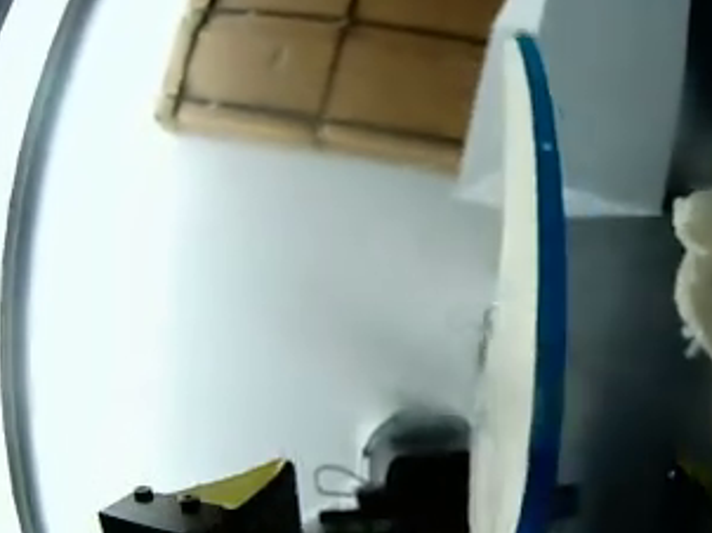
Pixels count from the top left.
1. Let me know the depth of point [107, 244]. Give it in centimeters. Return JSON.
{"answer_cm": 173.4}
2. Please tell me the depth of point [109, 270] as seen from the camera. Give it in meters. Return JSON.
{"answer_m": 1.735}
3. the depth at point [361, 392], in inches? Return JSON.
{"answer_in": 64.8}
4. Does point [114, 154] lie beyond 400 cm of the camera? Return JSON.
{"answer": false}
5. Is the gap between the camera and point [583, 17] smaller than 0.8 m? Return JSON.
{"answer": true}
